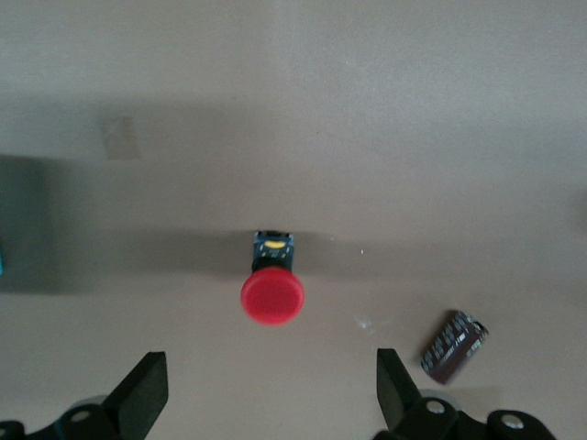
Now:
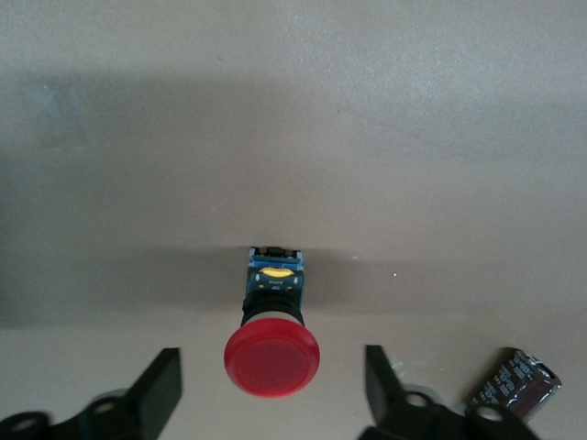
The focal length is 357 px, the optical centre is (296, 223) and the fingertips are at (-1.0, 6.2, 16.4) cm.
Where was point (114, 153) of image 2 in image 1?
[158, 163]
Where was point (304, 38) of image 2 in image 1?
[292, 84]
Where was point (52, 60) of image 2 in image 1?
[119, 98]
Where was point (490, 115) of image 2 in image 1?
[424, 135]
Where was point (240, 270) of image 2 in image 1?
[247, 248]
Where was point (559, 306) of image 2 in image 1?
[487, 276]
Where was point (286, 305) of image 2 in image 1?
[282, 266]
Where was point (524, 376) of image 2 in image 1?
[461, 329]
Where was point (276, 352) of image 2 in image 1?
[275, 290]
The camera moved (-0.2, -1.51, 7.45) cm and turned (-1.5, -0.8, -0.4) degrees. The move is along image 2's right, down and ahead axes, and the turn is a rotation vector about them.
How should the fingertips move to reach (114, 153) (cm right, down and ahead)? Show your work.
Same point in image 1: (158, 163)
Lens distortion: small
With the camera's turn undone = (158, 163) rotated by (1.5, 0.8, 0.4) degrees = (164, 153)
Shift in x = 164 - 114 = 50 px
Pixels from centre = 164 - 296 = -132 px
Depth = (focal length × move right - pixels from centre × move ahead) / shift = (357 × (-0.2) - (-132) × 7.45) / 50 = (-71.4 - (-983.4)) / 50 = 912 / 50 = 18.2 cm
Right of the camera = (x - centre x) × depth / focal length = (114 - 296) × 18.2 / 357 = -9.3 cm
Down from the camera = (y - centre y) × depth / focal length = (153 - 223) × 18.2 / 357 = -3.6 cm
Offset = (right, down, depth) - fingertips = (-9.3, -3.6, 18.2) - (-1.0, 6.2, 16.4) = (-8.3, -9.8, 1.8) cm
Between the fingers? no
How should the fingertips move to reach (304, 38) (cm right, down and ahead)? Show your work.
Same point in image 1: (292, 84)
Lens distortion: small
With the camera's turn undone = (292, 84) rotated by (1.5, 0.8, 0.4) degrees = (298, 73)
Shift in y = 73 - 38 = 35 px
Pixels from centre = 73 - 223 = -150 px
Depth = (focal length × move down - pixels from centre × move ahead) / shift = (357 × (-1.51) - (-150) × 7.45) / 35 = (-539.07 - (-1117.5)) / 35 = 578.43 / 35 = 16.5 cm
Right of the camera = (x - centre x) × depth / focal length = (304 - 296) × 16.5 / 357 = 0.4 cm
Down from the camera = (y - centre y) × depth / focal length = (38 - 223) × 16.5 / 357 = -8.6 cm
Offset = (right, down, depth) - fingertips = (0.4, -8.6, 16.5) - (-1.0, 6.2, 16.4) = (1.4, -14.8, 0.1) cm
Between the fingers? no
